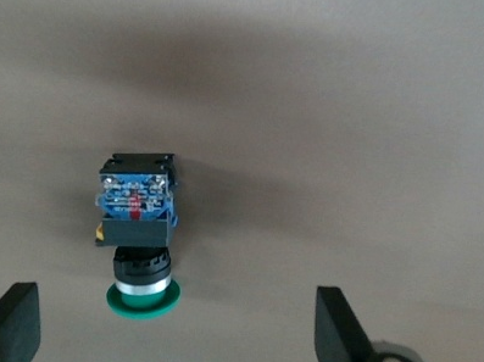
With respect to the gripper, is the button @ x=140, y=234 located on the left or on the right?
left

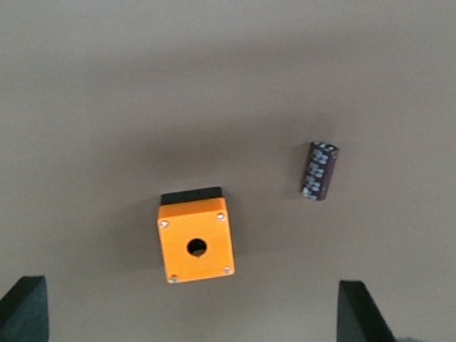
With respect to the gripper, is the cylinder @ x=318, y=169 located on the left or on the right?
right

